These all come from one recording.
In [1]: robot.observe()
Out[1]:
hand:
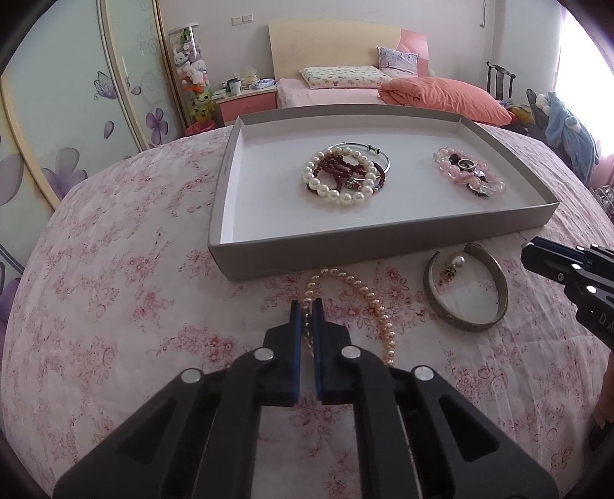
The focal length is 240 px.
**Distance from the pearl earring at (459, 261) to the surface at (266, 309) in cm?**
13

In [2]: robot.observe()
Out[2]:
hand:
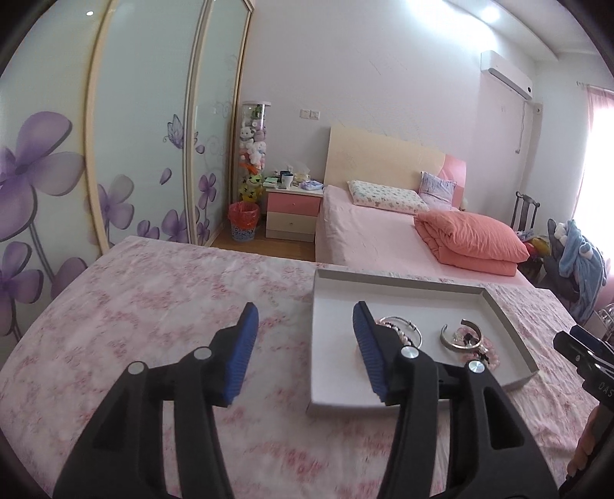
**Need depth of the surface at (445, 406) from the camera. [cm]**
18

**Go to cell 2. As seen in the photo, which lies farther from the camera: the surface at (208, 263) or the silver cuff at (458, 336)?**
surface at (208, 263)

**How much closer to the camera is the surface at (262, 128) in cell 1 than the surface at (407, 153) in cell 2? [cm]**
169

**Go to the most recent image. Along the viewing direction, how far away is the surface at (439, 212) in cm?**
128

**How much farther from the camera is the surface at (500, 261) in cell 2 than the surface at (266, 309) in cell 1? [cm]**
91

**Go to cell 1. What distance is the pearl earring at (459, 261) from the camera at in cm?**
13

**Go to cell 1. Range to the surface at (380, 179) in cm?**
19

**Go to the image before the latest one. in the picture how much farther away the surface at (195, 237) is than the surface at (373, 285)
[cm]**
3

